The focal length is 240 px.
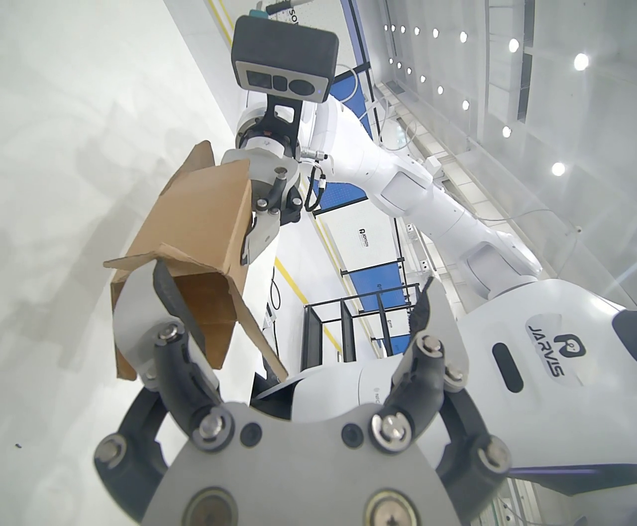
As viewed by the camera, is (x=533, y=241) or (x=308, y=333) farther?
(x=533, y=241)

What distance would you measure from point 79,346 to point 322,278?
3033mm

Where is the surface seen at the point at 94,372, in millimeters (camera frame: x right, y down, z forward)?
(-187, 94, 201)

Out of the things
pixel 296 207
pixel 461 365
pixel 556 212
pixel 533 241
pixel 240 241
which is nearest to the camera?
pixel 461 365

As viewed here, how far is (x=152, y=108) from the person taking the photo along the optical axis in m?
0.33

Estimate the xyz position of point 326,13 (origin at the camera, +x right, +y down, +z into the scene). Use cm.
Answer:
(20.4, -232.0, 202.5)

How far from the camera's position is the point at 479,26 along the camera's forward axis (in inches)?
126.39

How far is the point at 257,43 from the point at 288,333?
1980 millimetres

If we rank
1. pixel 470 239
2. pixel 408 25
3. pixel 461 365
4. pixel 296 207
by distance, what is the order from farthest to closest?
pixel 408 25
pixel 470 239
pixel 296 207
pixel 461 365

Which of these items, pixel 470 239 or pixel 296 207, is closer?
pixel 296 207

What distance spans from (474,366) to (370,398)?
0.633 feet

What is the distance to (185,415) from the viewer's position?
6.0 cm

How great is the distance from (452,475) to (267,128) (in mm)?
277

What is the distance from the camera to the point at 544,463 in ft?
0.84

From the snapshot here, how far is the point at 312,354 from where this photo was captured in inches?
85.65

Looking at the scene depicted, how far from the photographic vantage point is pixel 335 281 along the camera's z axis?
3760 mm

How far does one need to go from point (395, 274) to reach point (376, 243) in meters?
0.60

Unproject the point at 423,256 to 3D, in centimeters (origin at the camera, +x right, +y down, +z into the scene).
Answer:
(228.1, -21.3, 453.4)

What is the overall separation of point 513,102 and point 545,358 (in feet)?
15.98

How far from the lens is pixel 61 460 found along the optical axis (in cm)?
15.8

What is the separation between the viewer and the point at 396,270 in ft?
12.53

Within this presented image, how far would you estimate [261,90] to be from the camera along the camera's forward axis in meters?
0.17
